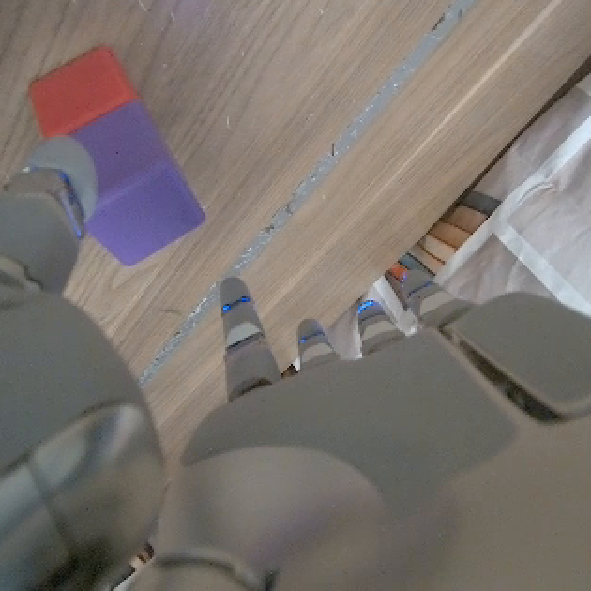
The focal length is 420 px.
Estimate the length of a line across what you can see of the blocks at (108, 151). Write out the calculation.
Real size ≈ 8.8 cm
Edges: (62, 67), (161, 248)
Size in the image = sqrt((161 - 62)^2 + (248 - 67)^2) = 206 px
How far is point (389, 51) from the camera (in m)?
0.290
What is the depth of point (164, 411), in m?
0.524
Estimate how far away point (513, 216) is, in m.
0.473
